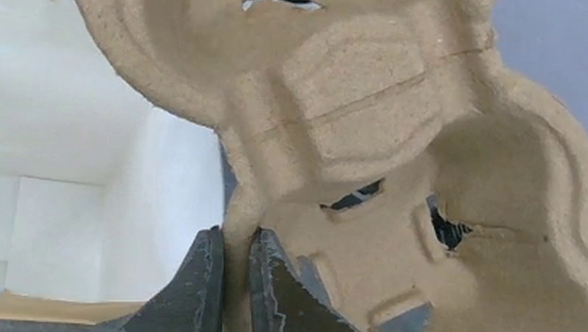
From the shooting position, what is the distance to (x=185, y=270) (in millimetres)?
112

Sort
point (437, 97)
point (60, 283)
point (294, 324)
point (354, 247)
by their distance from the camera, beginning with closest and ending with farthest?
1. point (294, 324)
2. point (437, 97)
3. point (354, 247)
4. point (60, 283)

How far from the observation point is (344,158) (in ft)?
0.47

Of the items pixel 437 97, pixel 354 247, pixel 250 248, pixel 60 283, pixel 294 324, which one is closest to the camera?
pixel 294 324

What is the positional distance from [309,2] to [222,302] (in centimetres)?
9.5

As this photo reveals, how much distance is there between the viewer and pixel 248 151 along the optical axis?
141 mm

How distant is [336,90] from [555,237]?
0.236 feet

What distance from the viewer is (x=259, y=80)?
0.14 metres

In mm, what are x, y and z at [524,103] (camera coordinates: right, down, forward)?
(55, -15, 156)

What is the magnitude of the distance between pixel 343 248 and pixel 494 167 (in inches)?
1.79

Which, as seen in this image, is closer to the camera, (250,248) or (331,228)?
(250,248)

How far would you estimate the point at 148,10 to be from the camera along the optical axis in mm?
135

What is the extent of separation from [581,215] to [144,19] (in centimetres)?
11.8

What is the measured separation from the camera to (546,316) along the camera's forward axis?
18.0 centimetres

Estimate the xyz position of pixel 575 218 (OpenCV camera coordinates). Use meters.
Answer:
(0.072, 0.013, 0.166)

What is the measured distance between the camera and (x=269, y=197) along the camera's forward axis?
0.462ft

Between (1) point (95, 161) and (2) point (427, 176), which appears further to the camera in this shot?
(1) point (95, 161)

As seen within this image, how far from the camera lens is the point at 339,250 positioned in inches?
6.74

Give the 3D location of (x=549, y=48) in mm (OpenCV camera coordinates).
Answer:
(262, -122, 670)

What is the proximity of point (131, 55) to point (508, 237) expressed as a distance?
0.366ft

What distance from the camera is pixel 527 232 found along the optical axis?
6.76 inches

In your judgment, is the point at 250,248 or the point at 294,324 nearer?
the point at 294,324
